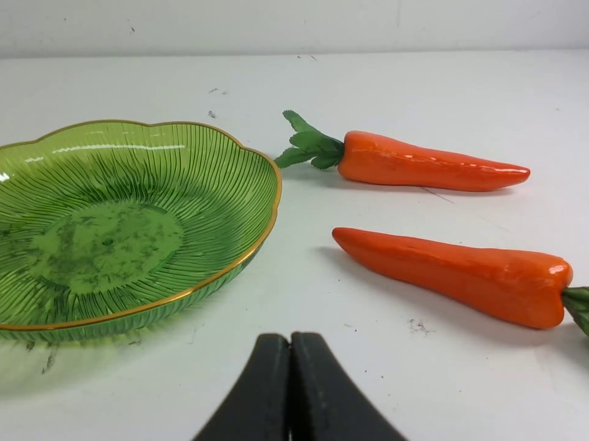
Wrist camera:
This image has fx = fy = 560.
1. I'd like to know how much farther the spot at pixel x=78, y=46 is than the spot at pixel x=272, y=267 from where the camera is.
0.322 m
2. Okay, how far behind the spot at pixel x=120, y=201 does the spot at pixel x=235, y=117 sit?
0.126 m
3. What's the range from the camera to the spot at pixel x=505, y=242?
0.391 m
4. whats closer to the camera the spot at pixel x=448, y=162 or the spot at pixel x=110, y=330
the spot at pixel x=110, y=330
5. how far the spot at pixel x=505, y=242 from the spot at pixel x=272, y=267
0.162 m
